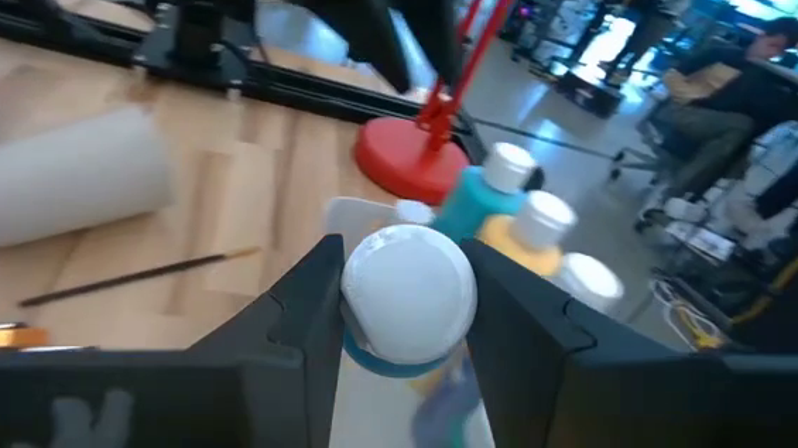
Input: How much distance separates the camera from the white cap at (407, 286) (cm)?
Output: I'd say 8.7 centimeters.
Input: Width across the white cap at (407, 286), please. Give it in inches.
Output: 1.0 inches or so.
